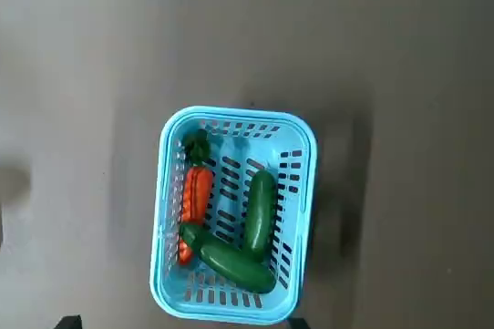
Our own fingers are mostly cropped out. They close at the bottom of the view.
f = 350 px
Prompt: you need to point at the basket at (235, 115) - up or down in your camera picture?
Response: up

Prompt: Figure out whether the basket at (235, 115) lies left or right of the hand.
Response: right

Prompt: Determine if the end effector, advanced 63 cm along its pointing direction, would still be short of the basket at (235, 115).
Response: no

